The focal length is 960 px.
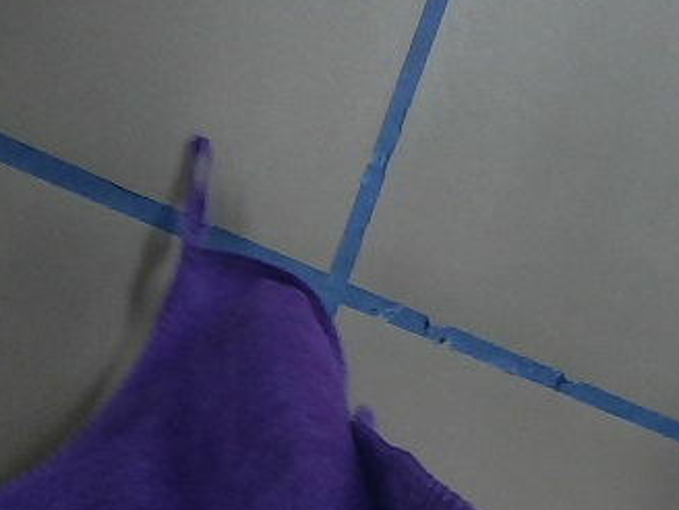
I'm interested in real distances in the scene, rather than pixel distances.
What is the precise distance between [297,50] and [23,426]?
187 millimetres

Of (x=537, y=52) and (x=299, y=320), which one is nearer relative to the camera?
(x=299, y=320)

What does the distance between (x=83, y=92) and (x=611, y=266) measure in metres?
0.265

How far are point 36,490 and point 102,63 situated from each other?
16.3 cm

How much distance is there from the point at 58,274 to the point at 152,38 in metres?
0.101

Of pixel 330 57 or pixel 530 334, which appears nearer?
pixel 330 57

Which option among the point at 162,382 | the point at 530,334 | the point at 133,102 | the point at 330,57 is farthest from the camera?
the point at 530,334

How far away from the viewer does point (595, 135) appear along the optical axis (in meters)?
0.478

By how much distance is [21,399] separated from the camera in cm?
38.0

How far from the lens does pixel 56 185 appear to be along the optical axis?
385 mm

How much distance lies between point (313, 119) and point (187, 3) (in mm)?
70

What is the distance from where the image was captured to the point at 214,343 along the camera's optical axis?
363 millimetres

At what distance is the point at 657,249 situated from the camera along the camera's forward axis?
1.614 ft

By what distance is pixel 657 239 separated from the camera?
19.37 inches

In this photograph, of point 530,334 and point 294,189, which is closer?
point 294,189

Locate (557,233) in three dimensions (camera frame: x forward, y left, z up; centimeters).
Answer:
(46.9, -10.8, 1.1)

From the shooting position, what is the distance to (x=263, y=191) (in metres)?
0.415

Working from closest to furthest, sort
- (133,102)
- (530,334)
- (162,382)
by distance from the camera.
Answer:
(162,382) < (133,102) < (530,334)

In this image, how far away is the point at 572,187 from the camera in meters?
0.473

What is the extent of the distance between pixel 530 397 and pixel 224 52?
0.706 feet

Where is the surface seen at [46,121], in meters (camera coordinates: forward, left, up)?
(0.384, 0.112, 0.051)

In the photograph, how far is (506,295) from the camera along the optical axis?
45.8 cm

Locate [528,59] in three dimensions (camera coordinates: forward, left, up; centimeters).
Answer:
(46.3, -9.2, 9.6)
